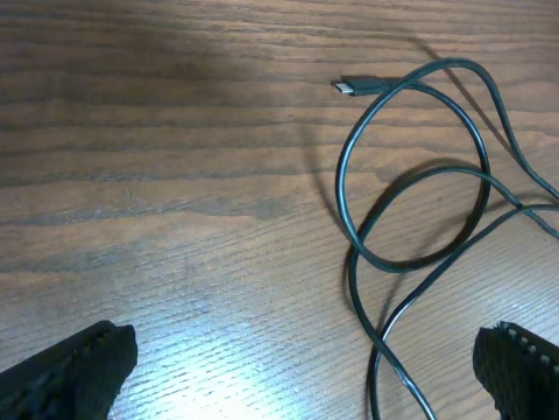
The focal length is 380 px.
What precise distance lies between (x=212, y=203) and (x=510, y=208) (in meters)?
0.23

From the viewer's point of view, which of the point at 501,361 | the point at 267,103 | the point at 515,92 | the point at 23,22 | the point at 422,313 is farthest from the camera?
the point at 515,92

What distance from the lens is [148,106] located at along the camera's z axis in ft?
0.56

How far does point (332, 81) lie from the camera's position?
0.21 metres

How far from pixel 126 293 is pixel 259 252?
6.3 cm

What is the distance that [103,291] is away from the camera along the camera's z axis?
16.4 cm

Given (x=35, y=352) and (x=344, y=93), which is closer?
(x=35, y=352)

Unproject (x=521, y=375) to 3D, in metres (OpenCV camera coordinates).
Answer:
(0.053, 0.036, 0.079)

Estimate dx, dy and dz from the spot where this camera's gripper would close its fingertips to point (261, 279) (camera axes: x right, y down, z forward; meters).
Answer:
(-0.015, 0.001, 0.098)

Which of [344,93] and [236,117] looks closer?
[236,117]

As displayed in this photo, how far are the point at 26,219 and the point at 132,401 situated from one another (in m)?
0.09

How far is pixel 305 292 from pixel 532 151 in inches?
8.83

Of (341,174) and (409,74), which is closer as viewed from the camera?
(341,174)

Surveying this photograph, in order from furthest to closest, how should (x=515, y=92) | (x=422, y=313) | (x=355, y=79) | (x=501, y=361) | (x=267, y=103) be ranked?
1. (x=515, y=92)
2. (x=422, y=313)
3. (x=355, y=79)
4. (x=267, y=103)
5. (x=501, y=361)

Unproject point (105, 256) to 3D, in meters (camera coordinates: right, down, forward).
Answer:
(-0.073, 0.019, 0.165)

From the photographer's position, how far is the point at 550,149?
0.29 metres

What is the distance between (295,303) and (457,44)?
20.5 cm

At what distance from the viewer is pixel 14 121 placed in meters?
0.15

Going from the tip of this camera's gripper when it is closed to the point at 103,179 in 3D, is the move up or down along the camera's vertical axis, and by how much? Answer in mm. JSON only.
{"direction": "up", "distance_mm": 47}

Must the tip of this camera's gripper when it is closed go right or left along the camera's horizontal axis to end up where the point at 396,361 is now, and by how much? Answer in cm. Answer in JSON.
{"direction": "right", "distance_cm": 6.4}

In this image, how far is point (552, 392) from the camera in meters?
0.07

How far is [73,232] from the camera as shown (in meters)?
0.16

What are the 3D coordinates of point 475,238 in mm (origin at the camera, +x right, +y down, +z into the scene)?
(139, 20, 257)

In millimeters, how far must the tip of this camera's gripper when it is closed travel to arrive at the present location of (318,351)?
121

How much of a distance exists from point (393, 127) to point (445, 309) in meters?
0.13

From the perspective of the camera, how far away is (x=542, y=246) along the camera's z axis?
29.1cm

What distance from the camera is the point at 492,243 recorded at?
0.27 m
